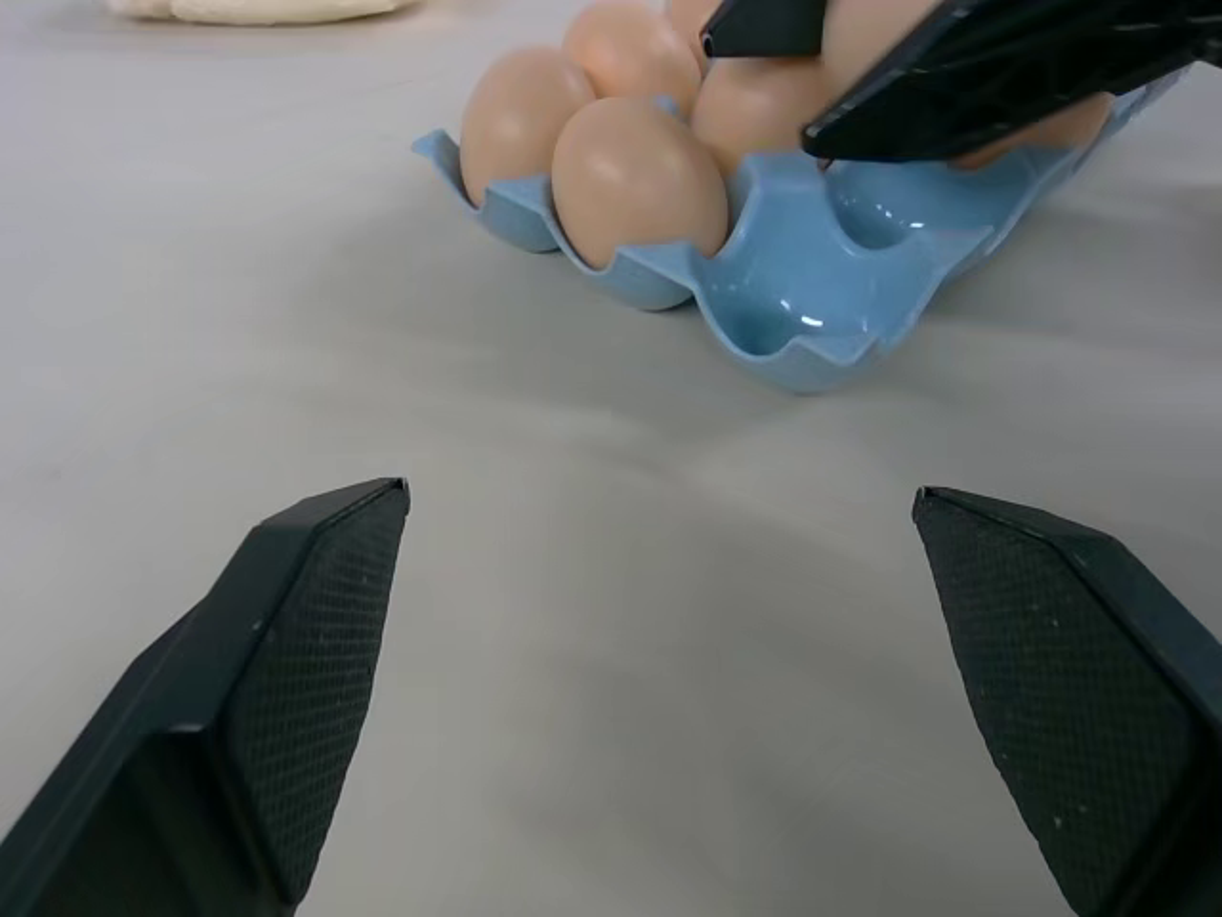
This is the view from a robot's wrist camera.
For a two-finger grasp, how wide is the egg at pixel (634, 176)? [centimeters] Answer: 3.9 cm
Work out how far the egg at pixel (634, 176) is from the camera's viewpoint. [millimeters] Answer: 168 mm
